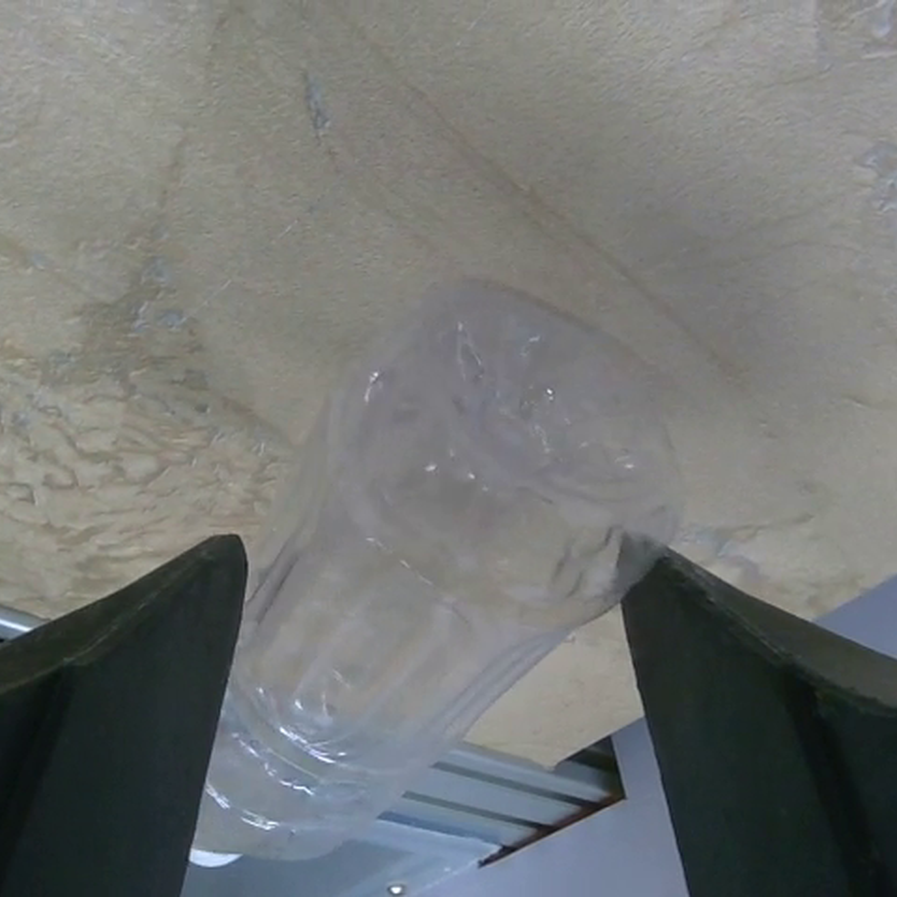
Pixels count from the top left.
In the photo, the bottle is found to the right of the gripper.
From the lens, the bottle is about 0.16 m away.
